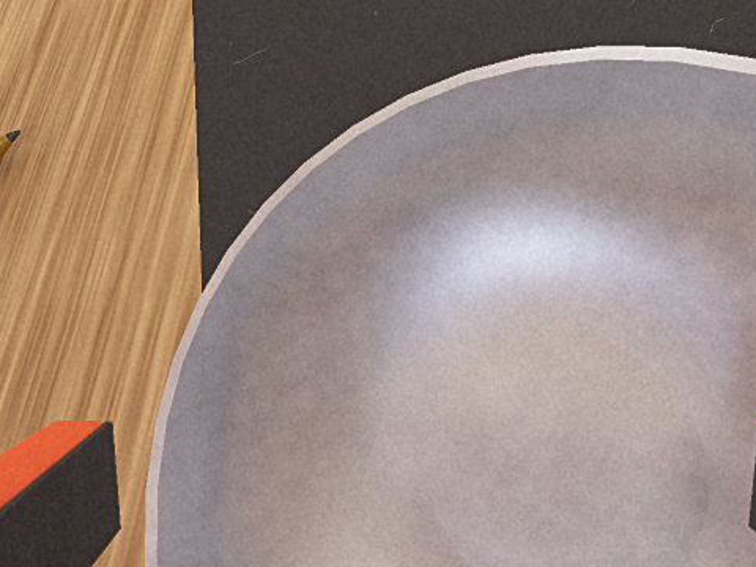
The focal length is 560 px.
**Can you tell me the distance from the gripper's fingers to the spot at (19, 345)?
A: 15in B: 4in C: 29in D: 8in**
D

**Range to the bowl located at (531, 323)?
A: 3in B: 6in**
B

**How much more must the gripper move forward for its fingers to be level with the spot at (59, 211)?
A: 2in B: 6in C: 4in D: 1in**
B

**Relative move from jaws to the spot at (180, 51)?
A: 4in right, then 4in up, then 7in forward B: 4in left, then 4in up, then 7in forward C: 4in left, then 4in down, then 7in forward D: 4in right, then 4in down, then 7in forward**
B

**Find the left/right offset of the bowl located at (531, 323) relative to the tips of the gripper.
A: 1in right B: 1in left**
A

